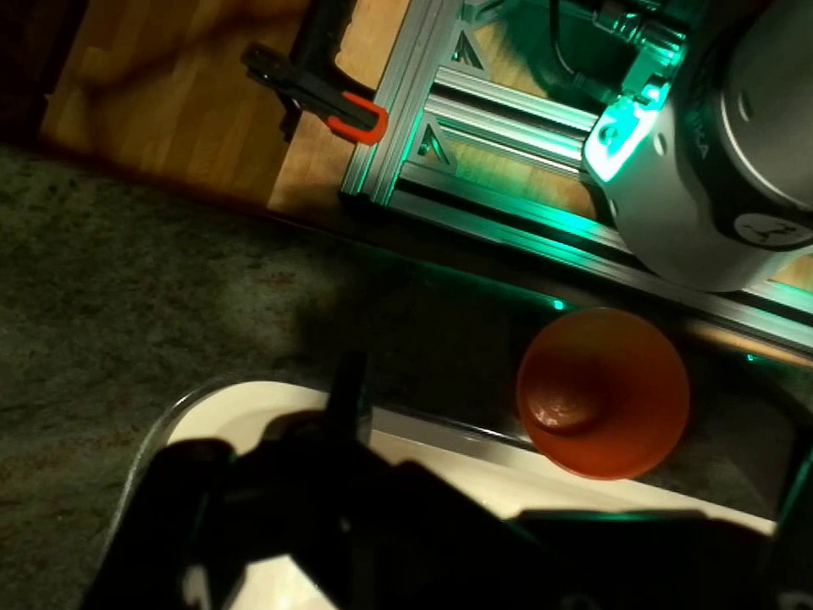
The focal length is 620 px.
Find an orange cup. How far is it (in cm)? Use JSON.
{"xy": [605, 393], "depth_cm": 35.4}
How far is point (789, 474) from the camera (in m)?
0.126
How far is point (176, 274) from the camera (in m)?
0.372
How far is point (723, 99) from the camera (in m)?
0.295
